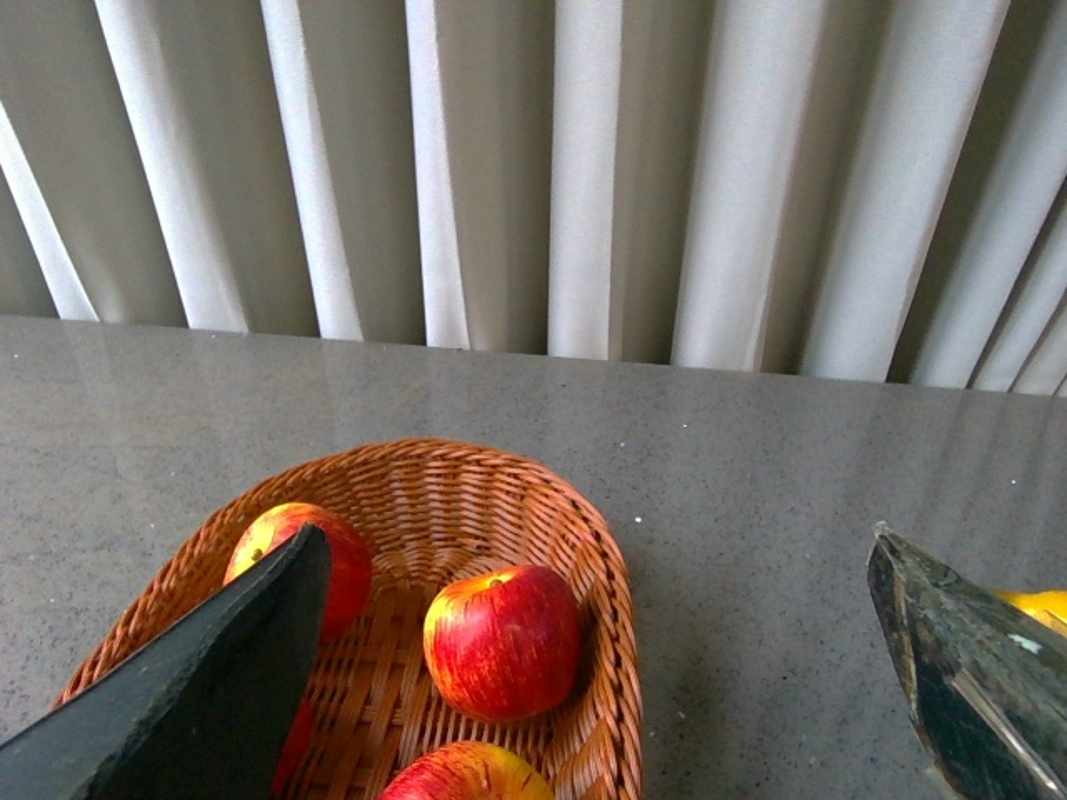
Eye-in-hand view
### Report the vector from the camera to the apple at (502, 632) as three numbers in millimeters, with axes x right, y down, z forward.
(-13, 95, 283)

